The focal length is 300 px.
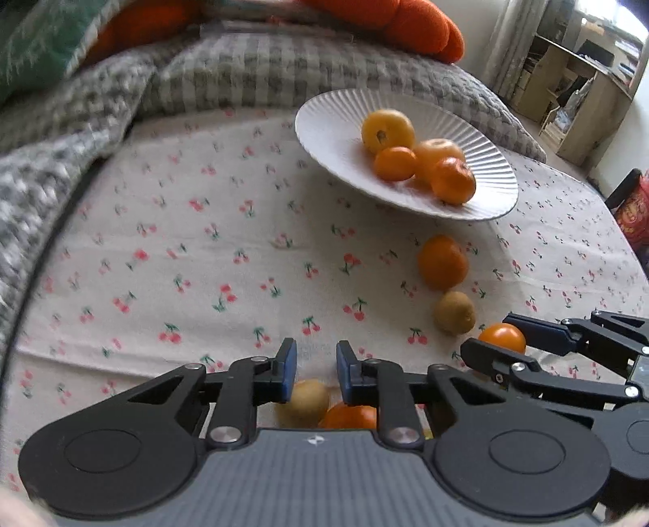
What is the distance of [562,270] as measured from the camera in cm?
23.9

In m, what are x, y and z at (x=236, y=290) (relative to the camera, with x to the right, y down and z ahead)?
(-0.050, 0.008, 0.186)

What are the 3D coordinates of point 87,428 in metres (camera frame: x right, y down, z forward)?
(-0.055, 0.037, 0.051)

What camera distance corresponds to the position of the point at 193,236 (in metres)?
0.206

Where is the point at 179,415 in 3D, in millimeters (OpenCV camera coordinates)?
(-35, 36, 66)

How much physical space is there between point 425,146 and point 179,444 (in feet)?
0.871

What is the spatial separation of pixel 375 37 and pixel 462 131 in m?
0.266

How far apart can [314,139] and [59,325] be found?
0.245m

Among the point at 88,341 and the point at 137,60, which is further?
the point at 137,60

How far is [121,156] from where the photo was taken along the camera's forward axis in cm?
25.4

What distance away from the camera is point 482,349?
14.5 cm

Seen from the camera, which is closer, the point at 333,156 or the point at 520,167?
the point at 333,156

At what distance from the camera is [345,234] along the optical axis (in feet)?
0.728

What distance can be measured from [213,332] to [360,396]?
10.5 cm

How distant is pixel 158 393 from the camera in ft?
0.261

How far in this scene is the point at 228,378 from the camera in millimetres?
88

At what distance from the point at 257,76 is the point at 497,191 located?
285mm

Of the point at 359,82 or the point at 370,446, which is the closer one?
the point at 370,446

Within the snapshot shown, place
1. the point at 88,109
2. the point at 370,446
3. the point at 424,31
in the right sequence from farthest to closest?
the point at 424,31 → the point at 88,109 → the point at 370,446

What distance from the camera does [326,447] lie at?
0.056 metres

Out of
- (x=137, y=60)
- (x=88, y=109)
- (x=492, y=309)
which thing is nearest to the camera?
(x=492, y=309)

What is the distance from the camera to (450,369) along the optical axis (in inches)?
3.61

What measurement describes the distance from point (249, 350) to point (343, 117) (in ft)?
0.783
